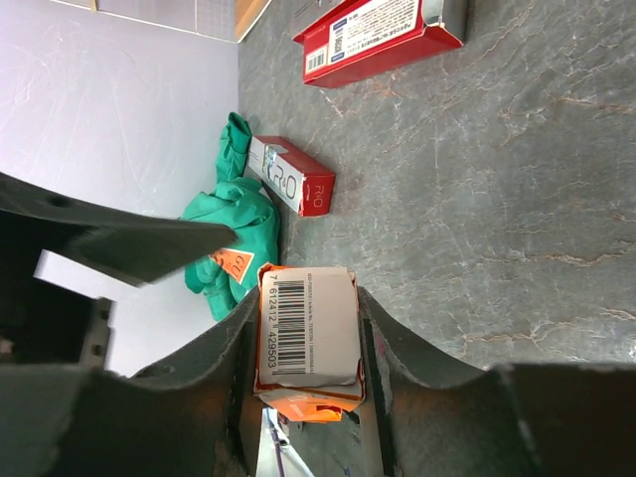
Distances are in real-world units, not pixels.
The distance from the spot at (x=515, y=146) to the spot at (x=350, y=209) is 19 cm.
Along the camera's viewing axis, the spot at (x=137, y=46) is 72 cm out.
From the viewpoint, the spot at (x=254, y=163) is farther than the spot at (x=446, y=121) by approximately 26 cm.
From where the picture was taken, the spot at (x=565, y=123) is about 21 cm away.
In this image, the depth of the spot at (x=350, y=209) is roughly 41 cm.
In this photo, of the spot at (x=439, y=88) and the spot at (x=515, y=146), the more distant one is the spot at (x=439, y=88).
The spot at (x=446, y=121) and the spot at (x=137, y=46) are 67 cm apart.
